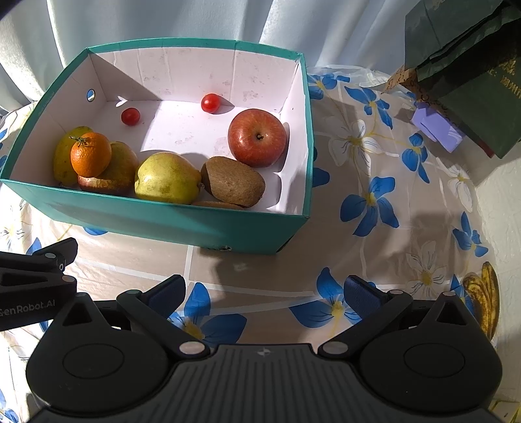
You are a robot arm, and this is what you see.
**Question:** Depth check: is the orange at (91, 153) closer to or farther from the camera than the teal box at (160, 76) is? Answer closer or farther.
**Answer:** closer

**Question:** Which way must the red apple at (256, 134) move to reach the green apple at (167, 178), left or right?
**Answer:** left

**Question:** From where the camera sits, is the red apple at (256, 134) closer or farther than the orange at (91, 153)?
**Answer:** farther

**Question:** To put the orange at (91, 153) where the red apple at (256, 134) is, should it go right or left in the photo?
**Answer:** right

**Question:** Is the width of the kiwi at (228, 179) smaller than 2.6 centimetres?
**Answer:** no

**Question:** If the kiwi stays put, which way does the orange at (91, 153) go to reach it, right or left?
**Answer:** right

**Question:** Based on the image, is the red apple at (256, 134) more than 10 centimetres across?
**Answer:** no

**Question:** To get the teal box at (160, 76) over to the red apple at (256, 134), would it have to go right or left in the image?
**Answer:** right

